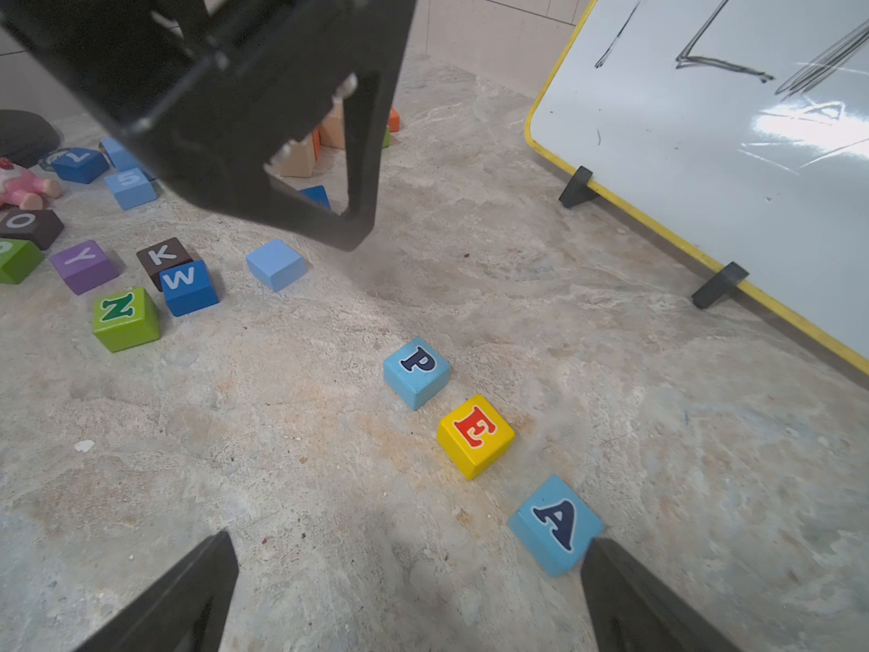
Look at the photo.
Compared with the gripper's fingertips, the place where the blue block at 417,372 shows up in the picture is higher.
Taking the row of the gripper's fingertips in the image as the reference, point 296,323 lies above it.
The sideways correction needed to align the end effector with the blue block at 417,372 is 0.5 centimetres right.
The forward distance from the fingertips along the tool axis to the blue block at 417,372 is 12.1 centimetres.
